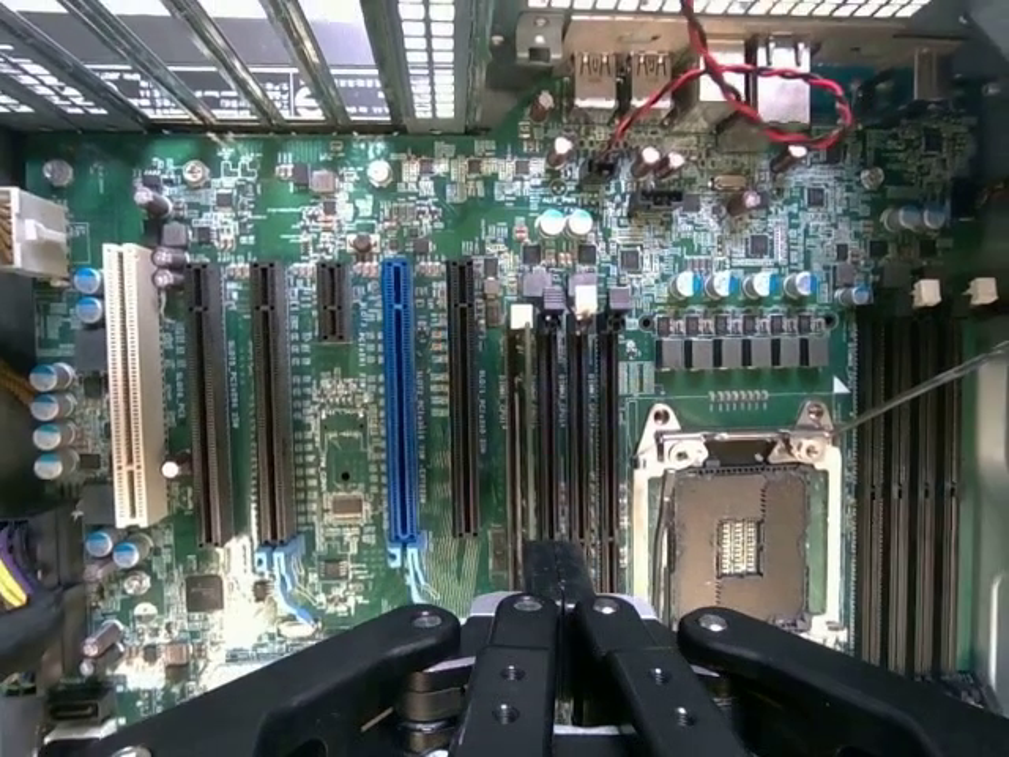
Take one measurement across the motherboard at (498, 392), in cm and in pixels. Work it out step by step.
Physical span ≈ 26.8 cm
Opposite edges: (73, 430), (856, 361)
Span in the image = √((856 - 73)² + (430 - 361)²) = 786 px
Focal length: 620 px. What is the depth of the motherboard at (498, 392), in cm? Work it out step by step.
Distance = focal length · physical span / span in the image = 620 · 26.8 / 786 = 21.1 cm
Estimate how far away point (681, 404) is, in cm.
21.6
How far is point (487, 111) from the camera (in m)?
0.205
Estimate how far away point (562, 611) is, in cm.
12.2
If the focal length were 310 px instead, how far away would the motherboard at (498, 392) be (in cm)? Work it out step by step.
Distance = focal length · physical span / span in the image = 310 · 26.8 / 786 = 10.6 cm
